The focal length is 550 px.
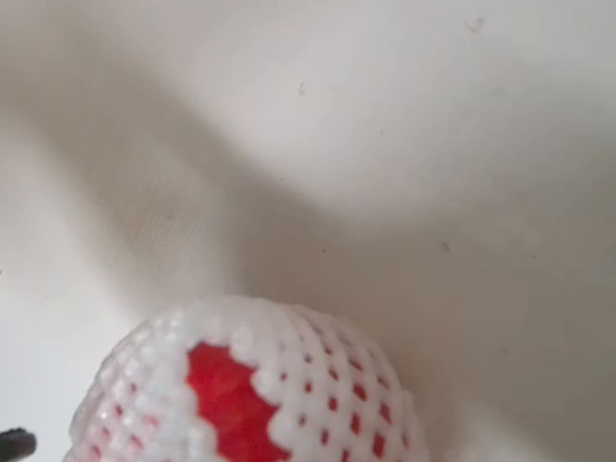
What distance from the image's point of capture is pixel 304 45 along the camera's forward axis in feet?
0.528

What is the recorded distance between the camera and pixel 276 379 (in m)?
0.100

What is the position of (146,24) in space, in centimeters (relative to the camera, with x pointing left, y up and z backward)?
(6.1, 7.2, -19.7)

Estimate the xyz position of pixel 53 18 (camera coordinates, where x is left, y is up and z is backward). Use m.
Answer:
(0.114, 0.089, -0.231)

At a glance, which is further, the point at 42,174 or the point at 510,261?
the point at 42,174

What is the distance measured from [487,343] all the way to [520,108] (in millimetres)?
50

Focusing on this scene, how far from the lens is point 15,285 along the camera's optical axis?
236mm

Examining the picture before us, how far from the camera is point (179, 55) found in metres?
0.187

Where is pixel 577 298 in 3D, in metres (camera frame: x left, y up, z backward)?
(-0.055, -0.013, -0.125)

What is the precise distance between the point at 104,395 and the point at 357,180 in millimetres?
82

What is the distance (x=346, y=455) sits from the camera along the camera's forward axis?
0.100 m

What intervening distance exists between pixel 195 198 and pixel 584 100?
111 mm

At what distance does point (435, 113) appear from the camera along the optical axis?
14.1cm

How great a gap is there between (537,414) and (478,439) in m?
0.014

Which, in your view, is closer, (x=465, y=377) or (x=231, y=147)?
(x=465, y=377)

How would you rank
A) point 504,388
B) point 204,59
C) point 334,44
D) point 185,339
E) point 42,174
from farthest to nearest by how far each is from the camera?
point 42,174
point 204,59
point 334,44
point 504,388
point 185,339

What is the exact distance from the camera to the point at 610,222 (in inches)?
4.81

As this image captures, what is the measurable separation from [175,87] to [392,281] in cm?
10.0

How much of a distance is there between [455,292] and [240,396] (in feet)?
0.203

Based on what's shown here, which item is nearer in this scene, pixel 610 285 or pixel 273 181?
pixel 610 285

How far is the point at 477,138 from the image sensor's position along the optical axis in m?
0.136

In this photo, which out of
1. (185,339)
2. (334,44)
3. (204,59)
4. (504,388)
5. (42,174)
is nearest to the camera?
(185,339)

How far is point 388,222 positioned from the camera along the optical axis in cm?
14.5
